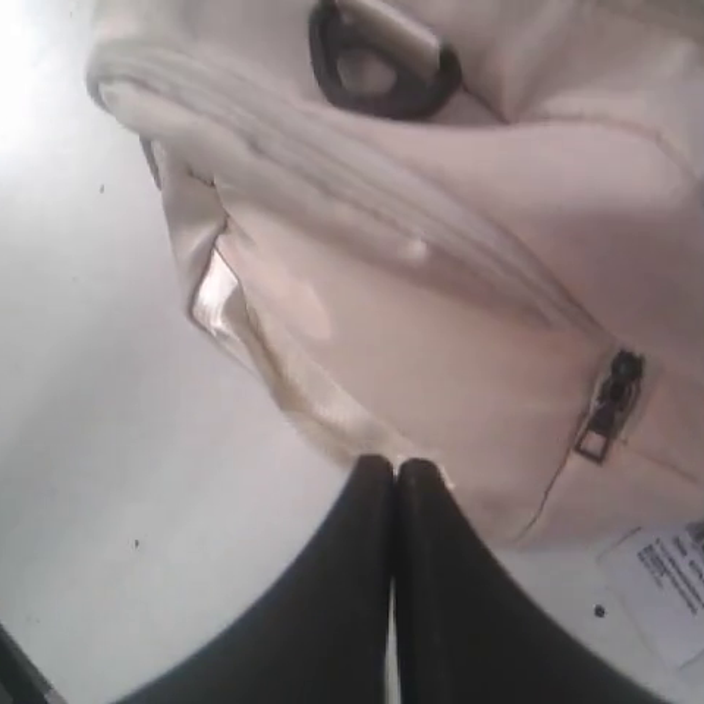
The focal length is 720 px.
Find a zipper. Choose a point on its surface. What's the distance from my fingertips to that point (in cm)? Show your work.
Where the fingertips would meet: pixel (392, 512), depth ~ 12.0 cm
Zipper: pixel (618, 395), depth ~ 25.3 cm
Ahead = object depth - fingertip depth = 25.3 - 12.0 = 13.3 cm
Right of the fingertips ~ 7.8 cm
Down from the fingertips ~ -0.6 cm
Distance = sqrt(ahead**2 + right**2 + down**2) = sqrt(13.3**2 + 7.8**2 + (-0.6)**2) = 15.4 cm
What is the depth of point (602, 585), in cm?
30.2
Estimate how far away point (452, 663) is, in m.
0.065
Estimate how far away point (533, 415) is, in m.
0.269
